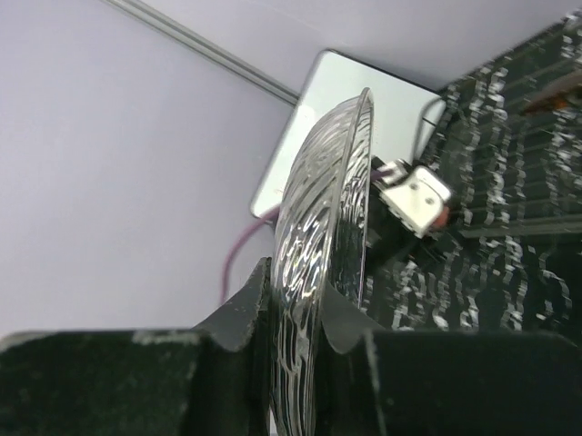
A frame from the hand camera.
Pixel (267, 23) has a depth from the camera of 76 centimetres.
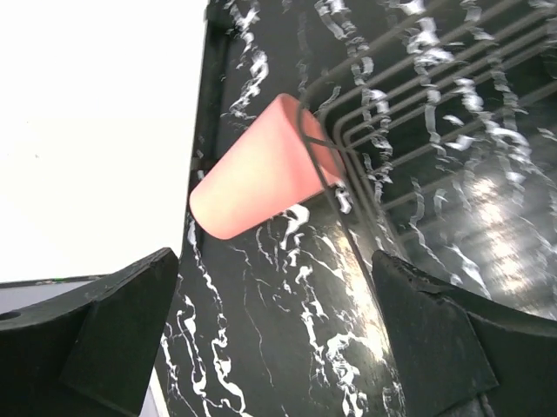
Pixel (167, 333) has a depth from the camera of 41 centimetres.
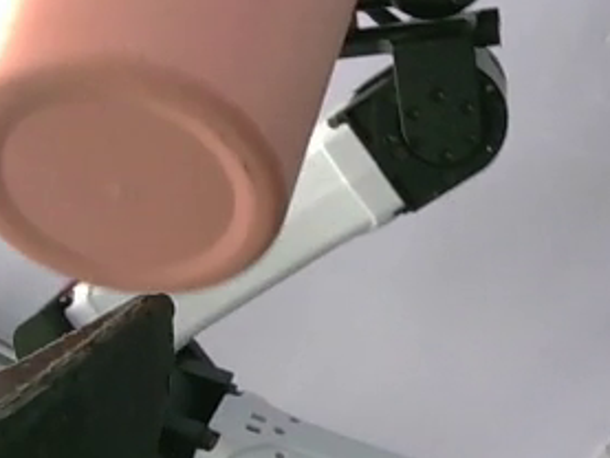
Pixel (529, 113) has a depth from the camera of 71 centimetres.
